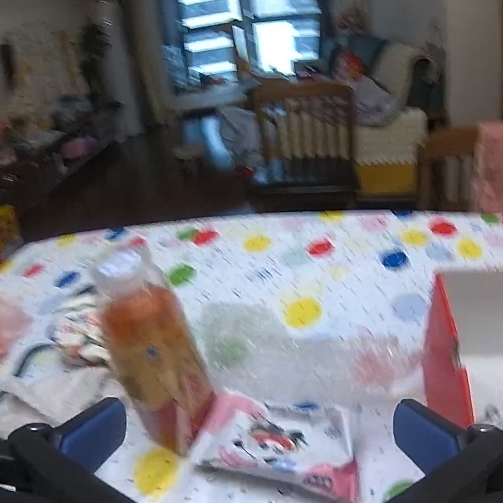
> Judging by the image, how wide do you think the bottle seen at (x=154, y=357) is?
About 6.5 cm.
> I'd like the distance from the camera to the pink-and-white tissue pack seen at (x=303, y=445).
About 31.4 cm.
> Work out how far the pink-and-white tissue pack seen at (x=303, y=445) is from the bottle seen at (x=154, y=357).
About 13.4 cm.
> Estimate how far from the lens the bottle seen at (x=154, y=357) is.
About 27.9 cm.
